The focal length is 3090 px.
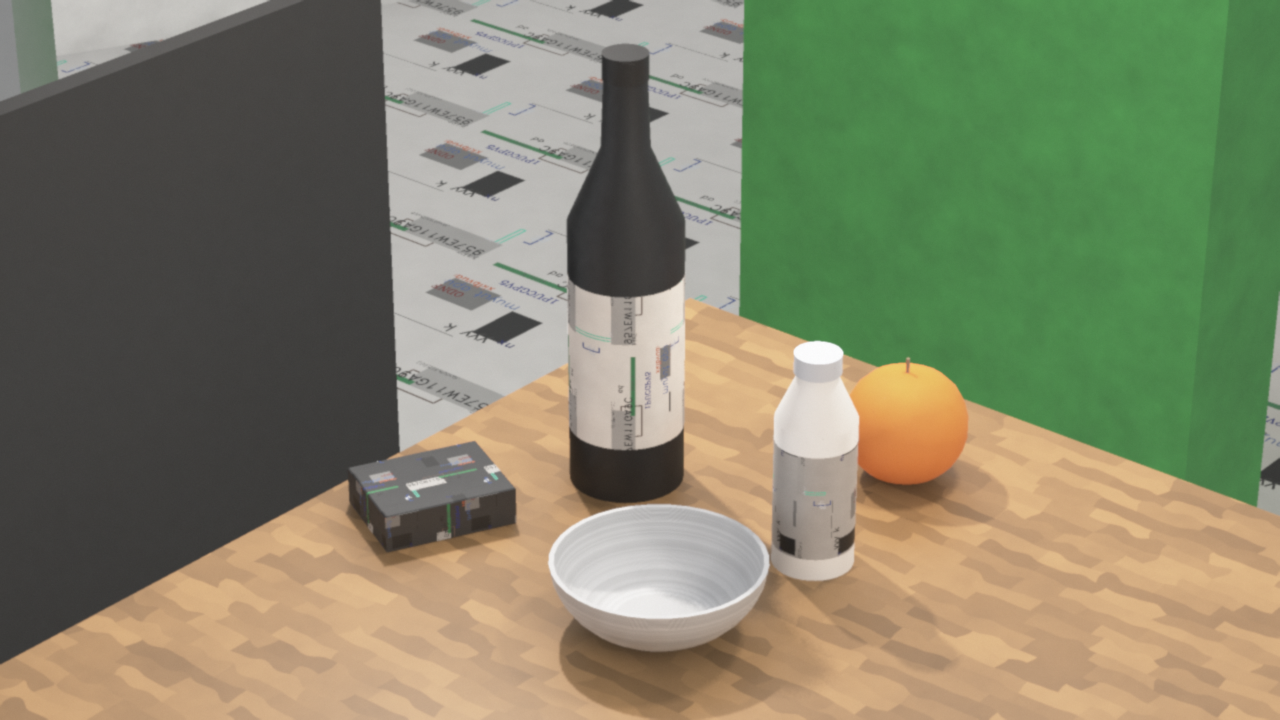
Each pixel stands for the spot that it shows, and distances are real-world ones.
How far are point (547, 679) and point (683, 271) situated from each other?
0.295 meters

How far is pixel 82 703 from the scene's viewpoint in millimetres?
1818

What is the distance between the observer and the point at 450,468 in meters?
2.012

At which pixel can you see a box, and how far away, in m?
(431, 496), 1.980 m

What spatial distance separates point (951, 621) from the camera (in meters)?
1.897

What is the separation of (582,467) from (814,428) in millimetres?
201

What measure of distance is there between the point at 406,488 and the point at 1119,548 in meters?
0.458

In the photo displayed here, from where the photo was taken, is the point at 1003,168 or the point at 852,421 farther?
the point at 1003,168

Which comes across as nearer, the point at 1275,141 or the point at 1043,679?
the point at 1043,679

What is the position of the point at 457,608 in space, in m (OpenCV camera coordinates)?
(-0.113, 0.153, 1.911)

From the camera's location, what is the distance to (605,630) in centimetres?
183.5

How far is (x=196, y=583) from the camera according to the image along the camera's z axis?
6.355 ft

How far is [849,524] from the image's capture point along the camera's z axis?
1934mm

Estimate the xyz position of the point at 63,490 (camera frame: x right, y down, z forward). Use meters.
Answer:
(-0.431, 0.098, 2.312)

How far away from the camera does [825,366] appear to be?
1883 millimetres

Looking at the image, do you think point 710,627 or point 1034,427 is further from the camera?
point 1034,427

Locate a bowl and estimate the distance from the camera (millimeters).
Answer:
[658,575], 1928 millimeters

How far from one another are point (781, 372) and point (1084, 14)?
101.1cm

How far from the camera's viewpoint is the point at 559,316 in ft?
13.679
